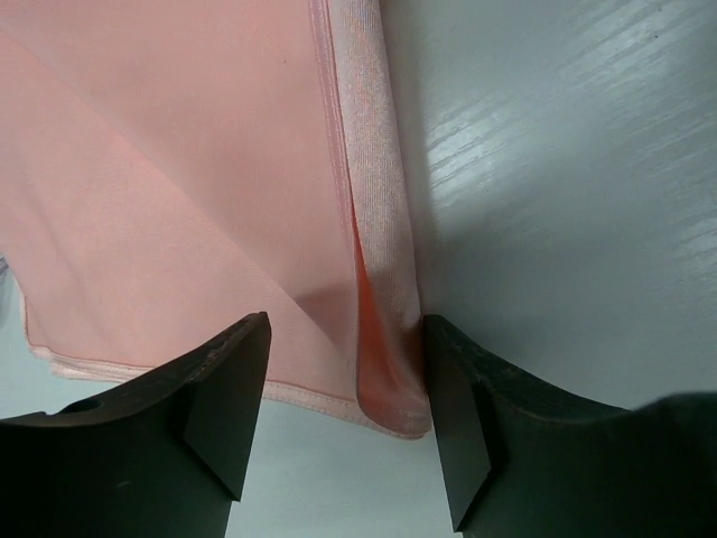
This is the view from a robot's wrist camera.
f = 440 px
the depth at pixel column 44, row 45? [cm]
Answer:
I'd say 19.2 cm.
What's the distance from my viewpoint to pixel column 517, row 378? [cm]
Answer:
Maybe 9.0 cm.
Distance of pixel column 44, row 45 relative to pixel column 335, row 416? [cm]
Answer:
They're about 20.5 cm apart.
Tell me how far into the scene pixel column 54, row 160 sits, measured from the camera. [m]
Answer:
About 0.208 m from the camera.
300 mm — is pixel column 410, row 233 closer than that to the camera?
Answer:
yes
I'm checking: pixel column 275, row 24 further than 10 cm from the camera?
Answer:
yes
